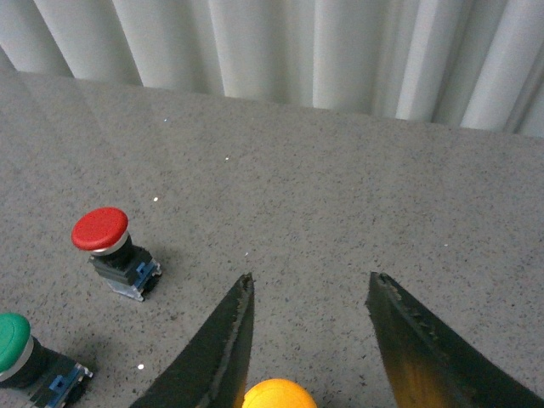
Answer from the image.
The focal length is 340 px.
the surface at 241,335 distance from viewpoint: 3.1 inches.
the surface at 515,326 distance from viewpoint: 9.7 inches.
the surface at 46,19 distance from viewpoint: 21.4 inches.
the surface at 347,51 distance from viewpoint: 17.4 inches.
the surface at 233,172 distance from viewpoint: 15.9 inches.
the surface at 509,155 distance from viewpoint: 15.2 inches.
